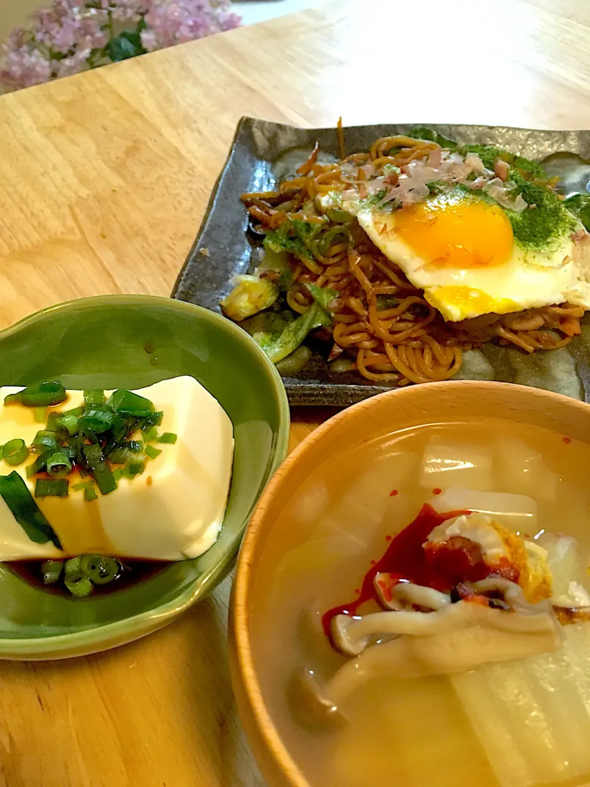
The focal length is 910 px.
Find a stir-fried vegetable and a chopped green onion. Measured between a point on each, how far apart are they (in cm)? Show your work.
Stir-fried vegetable: at (292, 334), depth ≈ 46.3 cm
Chopped green onion: at (39, 395), depth ≈ 35.9 cm
Difference across the image ≈ 10.4 cm
Depth difference = 46.3 − 35.9 = 10.4 cm
Straight-line distance = √(difference across the image² + depth difference²) = √(10.4² + 10.4²) = 14.7 cm
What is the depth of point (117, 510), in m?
0.339
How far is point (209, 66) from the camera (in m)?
0.647
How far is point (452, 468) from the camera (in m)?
0.304
